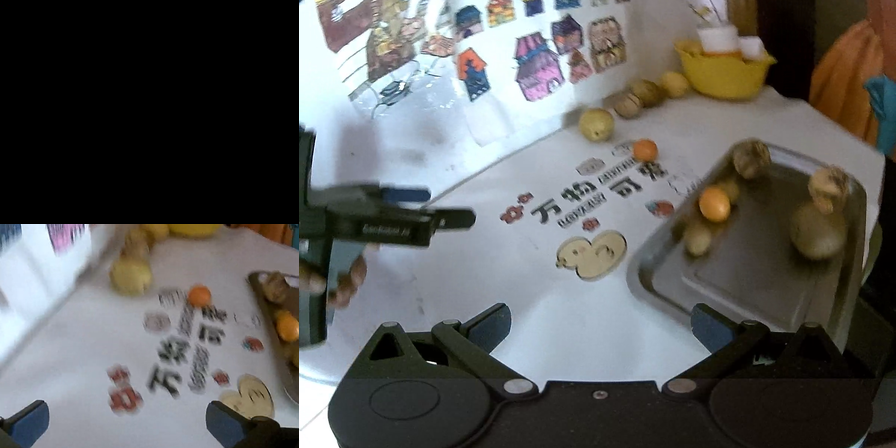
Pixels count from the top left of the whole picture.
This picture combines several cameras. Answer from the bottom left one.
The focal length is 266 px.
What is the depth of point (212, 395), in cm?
25.5
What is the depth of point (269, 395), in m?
0.252
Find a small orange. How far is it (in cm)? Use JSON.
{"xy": [198, 294], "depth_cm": 35.3}
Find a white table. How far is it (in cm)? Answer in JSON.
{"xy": [70, 377], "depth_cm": 26.8}
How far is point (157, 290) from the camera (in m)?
0.398
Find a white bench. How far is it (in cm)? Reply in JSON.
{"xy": [88, 442], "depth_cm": 21.5}
